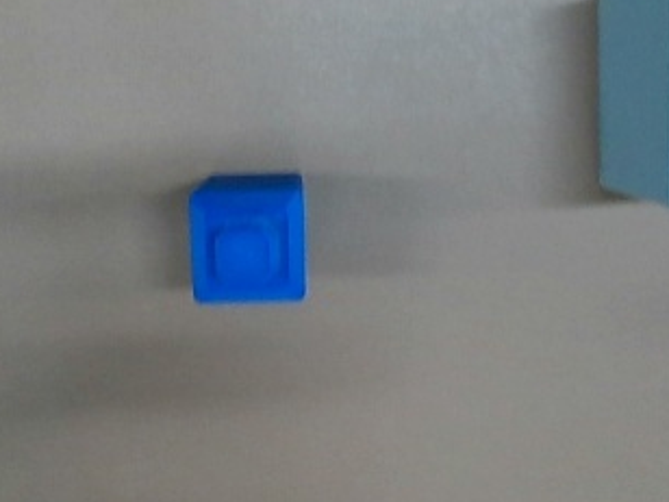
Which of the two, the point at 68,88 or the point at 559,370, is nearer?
the point at 68,88

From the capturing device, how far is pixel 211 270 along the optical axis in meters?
0.336

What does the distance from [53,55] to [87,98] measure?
0.025 metres

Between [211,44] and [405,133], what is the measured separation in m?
0.100

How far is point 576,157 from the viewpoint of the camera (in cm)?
40.5

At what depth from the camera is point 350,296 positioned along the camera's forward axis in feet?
1.354

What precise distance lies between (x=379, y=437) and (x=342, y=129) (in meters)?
0.156

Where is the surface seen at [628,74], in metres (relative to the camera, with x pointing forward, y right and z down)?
(0.360, 0.125, -0.075)

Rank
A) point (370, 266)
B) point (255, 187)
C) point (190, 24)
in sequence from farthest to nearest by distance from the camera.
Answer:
point (370, 266) > point (190, 24) > point (255, 187)

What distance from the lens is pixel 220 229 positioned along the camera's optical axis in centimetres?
33.3

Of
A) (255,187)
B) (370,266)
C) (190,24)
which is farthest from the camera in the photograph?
(370,266)

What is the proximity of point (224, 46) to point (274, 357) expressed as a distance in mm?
152

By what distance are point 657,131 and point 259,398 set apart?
22.2cm

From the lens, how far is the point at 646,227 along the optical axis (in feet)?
1.353

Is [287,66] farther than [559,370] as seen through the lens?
No

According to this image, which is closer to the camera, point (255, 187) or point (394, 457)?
point (255, 187)

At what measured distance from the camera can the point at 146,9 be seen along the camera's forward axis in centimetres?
38.3

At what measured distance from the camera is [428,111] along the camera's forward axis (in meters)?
0.398

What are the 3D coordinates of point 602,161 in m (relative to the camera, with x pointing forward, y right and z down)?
(0.400, 0.127, -0.042)

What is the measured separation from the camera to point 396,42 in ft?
1.283

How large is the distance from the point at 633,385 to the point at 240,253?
22.1 centimetres

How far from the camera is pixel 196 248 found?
1.103 ft

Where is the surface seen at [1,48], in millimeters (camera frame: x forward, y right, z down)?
(383, -156, -94)
